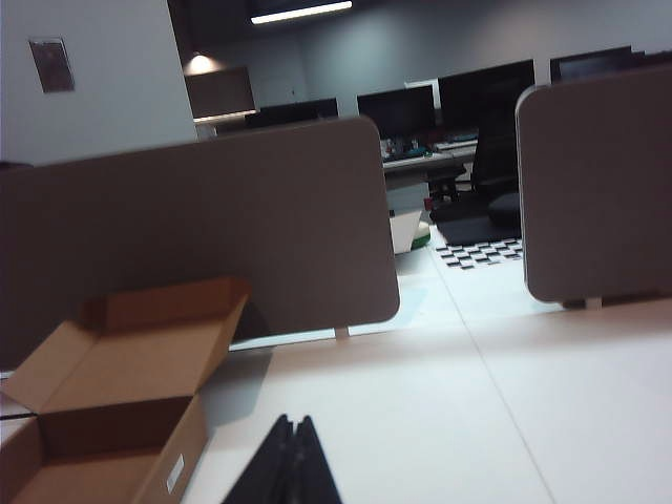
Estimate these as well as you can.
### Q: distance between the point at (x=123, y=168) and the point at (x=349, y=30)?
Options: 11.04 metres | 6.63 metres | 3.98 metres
3.98 metres

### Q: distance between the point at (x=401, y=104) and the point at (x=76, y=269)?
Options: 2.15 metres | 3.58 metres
3.58 metres

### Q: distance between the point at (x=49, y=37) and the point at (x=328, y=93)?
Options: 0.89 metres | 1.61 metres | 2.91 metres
2.91 metres

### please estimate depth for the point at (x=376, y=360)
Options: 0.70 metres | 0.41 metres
0.70 metres

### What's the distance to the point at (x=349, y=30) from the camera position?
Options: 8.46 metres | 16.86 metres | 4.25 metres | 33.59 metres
4.25 metres

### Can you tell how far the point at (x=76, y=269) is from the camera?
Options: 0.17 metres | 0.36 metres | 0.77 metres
0.77 metres

